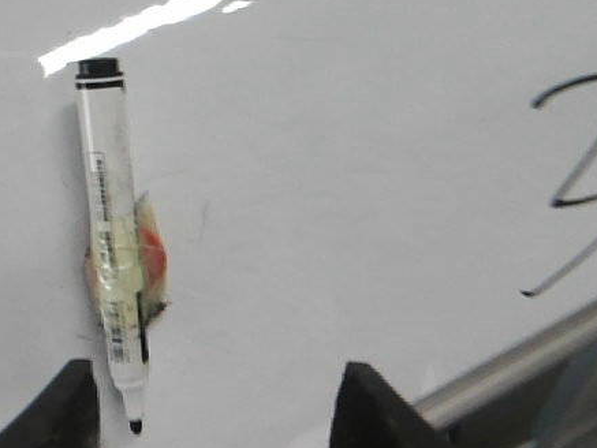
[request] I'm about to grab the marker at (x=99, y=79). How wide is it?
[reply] 1.6 cm.
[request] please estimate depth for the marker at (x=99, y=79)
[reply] 20.6 cm.
